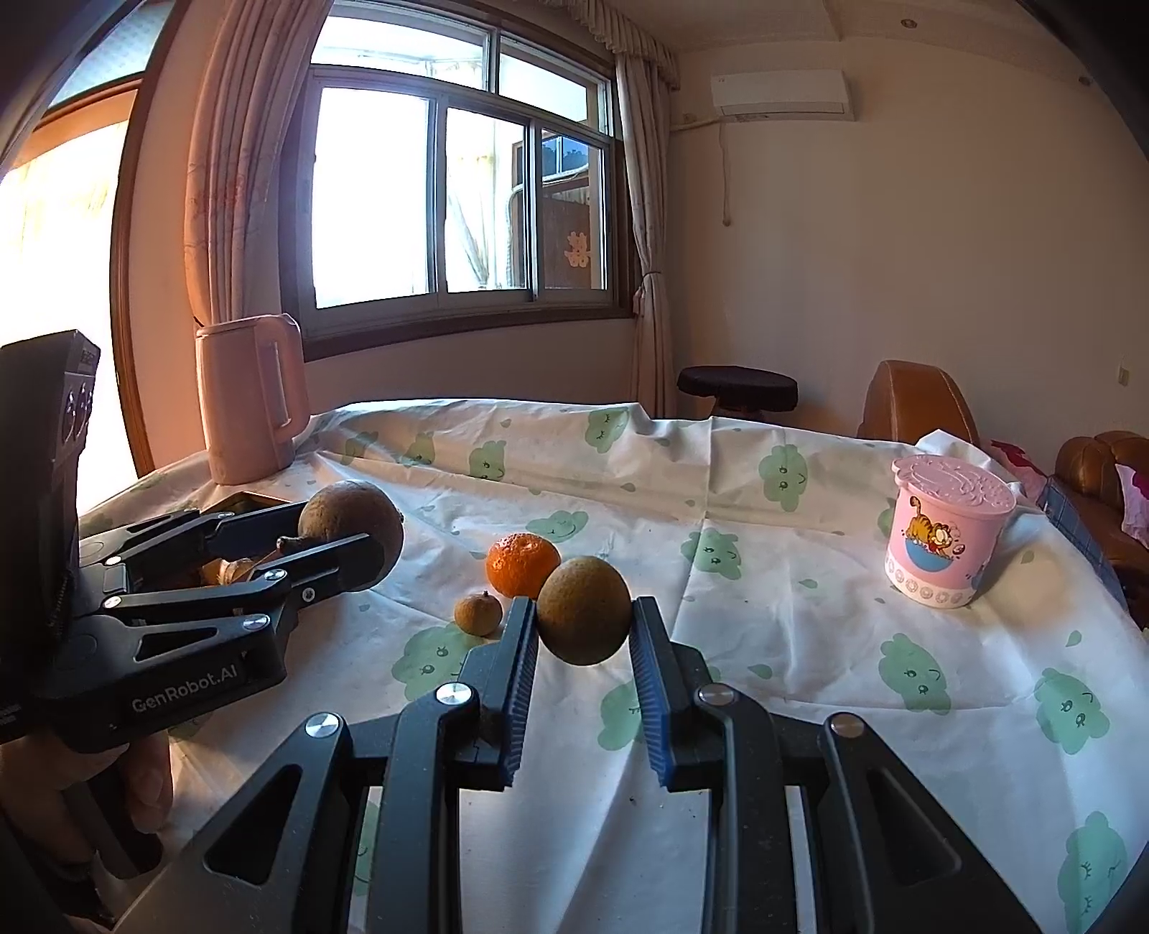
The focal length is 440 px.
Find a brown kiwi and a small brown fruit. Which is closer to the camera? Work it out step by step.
Brown kiwi: at (349, 507), depth ≈ 15.5 cm
Small brown fruit: at (584, 601), depth ≈ 10.8 cm
Comparison: 10.8 < 15.5
Answer: small brown fruit
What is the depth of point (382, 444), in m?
0.49
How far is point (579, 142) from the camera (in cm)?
174.9
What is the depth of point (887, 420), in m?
1.01
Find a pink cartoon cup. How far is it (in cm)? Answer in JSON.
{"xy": [951, 510], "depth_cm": 20.2}
